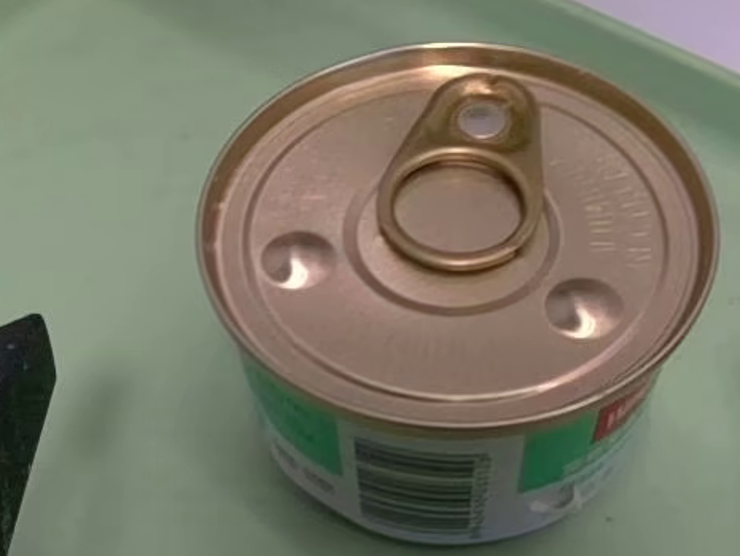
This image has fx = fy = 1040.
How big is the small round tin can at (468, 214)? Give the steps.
Actual span ~ 7.2 cm
Opposite edges: (322, 500), (549, 58)
Apparent span = sqrt((549 - 322)**2 + (500 - 58)**2) = 497 px
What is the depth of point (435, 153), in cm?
14.3
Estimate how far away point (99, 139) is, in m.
0.20
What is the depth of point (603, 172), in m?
0.14
